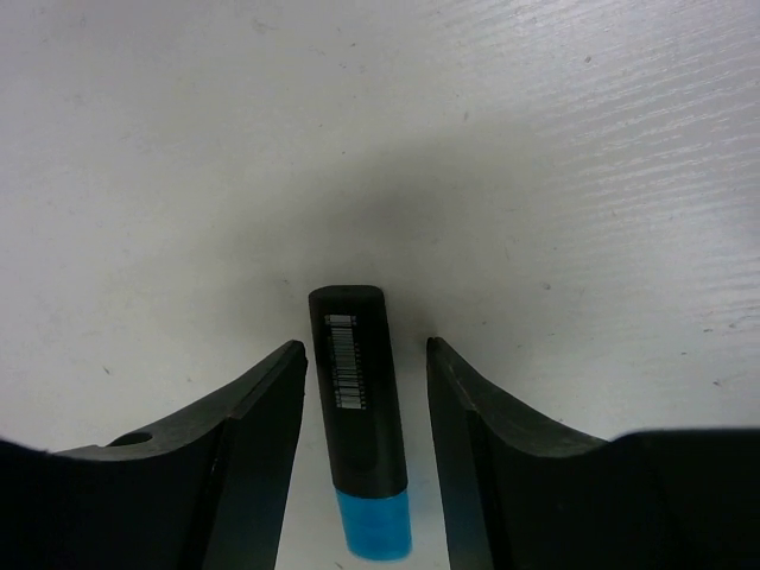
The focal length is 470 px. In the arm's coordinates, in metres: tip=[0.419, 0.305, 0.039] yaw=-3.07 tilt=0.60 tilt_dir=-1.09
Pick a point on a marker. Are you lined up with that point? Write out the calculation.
Marker: at (349, 320)
Spot straight below the gripper: (365, 349)
Gap right in the image: about -0.001 m
Gap up in the image: about 0.014 m
Image right, in the arm's axes = (cos(yaw), sin(yaw)) = (cos(-3.07), sin(-3.07)) = (-0.997, -0.072)
Image up, in the arm's axes = (-sin(yaw), cos(yaw)) = (0.072, -0.997)
Move = gap right * image right + gap up * image up = -0.001 * (-0.997, -0.072) + 0.014 * (0.072, -0.997) = (0.002, -0.014) m
New position = tip + move = (0.419, 0.305) + (0.002, -0.014) = (0.421, 0.291) m
Length of the move = sqrt(0.002^2 + (-0.014)^2) = 0.014 m
Lined up (within 0.02 m)? 0.014 < 0.02, so yes
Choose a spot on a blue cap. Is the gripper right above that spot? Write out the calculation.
Blue cap: at (375, 523)
Spot straight below the gripper: (365, 349)
Gap right in the image: about 0.006 m
Gap up in the image: about -0.058 m
Image right, in the arm's axes = (cos(yaw), sin(yaw)) = (cos(-3.07), sin(-3.07)) = (-0.997, -0.072)
Image up, in the arm's axes = (-sin(yaw), cos(yaw)) = (0.072, -0.997)
Move = gap right * image right + gap up * image up = 0.006 * (-0.997, -0.072) + (-0.058) * (0.072, -0.997) = (-0.010, 0.057) m
New position = tip + move = (0.419, 0.305) + (-0.010, 0.057) = (0.409, 0.362) m
Length of the move = sqrt((-0.010)^2 + 0.057^2) = 0.058 m
Lined up (within 0.02 m)? 0.058 >= 0.02, so no
